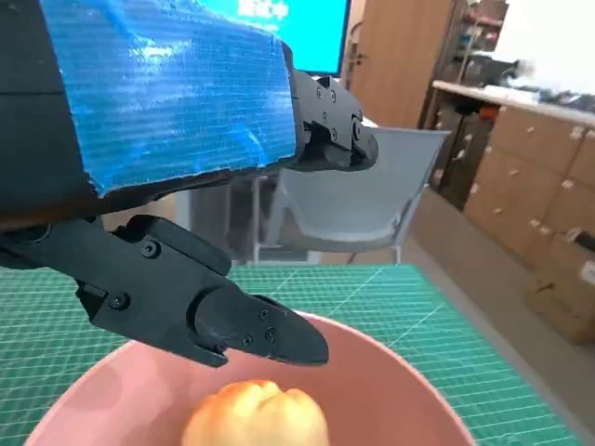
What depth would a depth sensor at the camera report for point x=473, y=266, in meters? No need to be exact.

2.0

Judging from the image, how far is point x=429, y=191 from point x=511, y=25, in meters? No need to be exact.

1.3

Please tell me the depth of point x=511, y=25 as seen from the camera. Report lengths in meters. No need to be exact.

2.6

